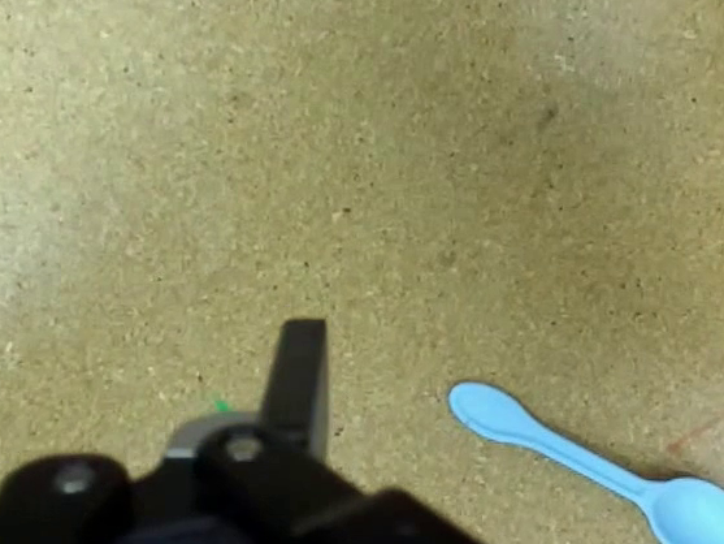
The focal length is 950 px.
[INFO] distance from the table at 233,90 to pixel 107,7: 5.5 cm
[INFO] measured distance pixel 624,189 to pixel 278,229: 14.6 cm
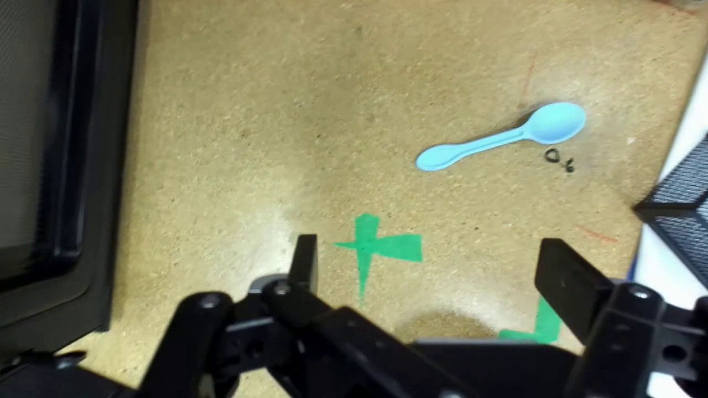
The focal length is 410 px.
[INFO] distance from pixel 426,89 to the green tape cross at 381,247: 13.6 cm
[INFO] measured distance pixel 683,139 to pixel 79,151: 48.6 cm
